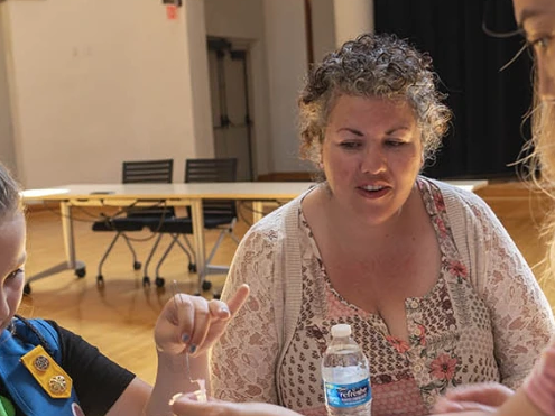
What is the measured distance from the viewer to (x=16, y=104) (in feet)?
35.7

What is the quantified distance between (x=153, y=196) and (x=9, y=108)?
283 inches

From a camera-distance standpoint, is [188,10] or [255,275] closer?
[255,275]

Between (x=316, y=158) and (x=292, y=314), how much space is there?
45cm

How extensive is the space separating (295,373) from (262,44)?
12458mm

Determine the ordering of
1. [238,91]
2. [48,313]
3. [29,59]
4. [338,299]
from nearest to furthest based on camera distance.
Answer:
1. [338,299]
2. [48,313]
3. [29,59]
4. [238,91]

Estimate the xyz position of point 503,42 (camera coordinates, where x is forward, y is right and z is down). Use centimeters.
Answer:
(1074, 280, -205)

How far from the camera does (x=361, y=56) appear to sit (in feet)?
6.73

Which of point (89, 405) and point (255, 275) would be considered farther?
point (255, 275)

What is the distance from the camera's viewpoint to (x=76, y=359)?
1.56 m

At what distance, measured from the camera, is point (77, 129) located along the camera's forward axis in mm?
11299

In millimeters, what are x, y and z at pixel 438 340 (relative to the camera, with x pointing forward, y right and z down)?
(1902, 362, 297)

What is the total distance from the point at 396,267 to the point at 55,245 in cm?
785

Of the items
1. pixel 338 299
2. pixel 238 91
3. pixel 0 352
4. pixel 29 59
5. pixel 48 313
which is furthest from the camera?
pixel 238 91

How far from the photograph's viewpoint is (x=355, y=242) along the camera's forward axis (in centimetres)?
202

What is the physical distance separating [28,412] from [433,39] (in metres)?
10.4

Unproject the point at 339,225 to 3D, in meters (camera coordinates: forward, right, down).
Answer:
(2.02, 0.15, 0.04)

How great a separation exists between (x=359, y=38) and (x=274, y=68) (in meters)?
12.1

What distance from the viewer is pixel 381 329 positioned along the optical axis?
6.21 feet

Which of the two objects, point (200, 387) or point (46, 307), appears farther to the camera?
point (46, 307)

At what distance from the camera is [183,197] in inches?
245

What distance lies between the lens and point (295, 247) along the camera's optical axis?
1.97 metres

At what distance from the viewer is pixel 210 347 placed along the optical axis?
4.93 feet
